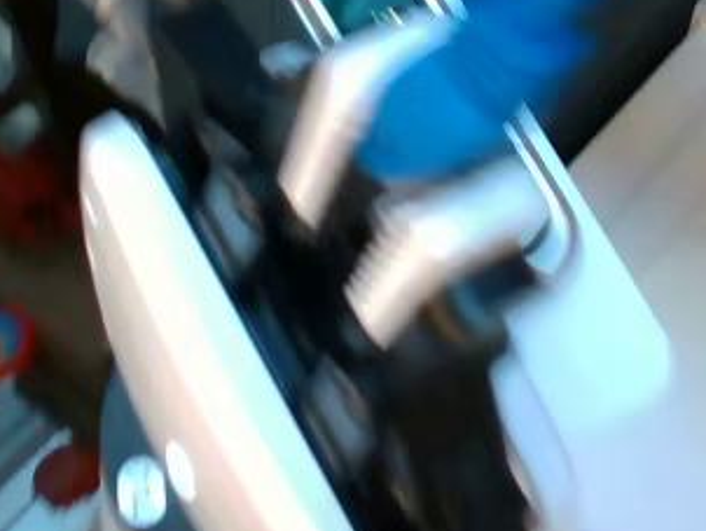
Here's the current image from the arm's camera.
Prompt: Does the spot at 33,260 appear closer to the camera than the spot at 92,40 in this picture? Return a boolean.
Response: False

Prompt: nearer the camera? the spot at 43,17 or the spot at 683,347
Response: the spot at 683,347

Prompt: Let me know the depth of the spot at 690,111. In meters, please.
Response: About 1.77 m from the camera.

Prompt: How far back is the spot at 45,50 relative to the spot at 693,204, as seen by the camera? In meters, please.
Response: 1.38 m behind.

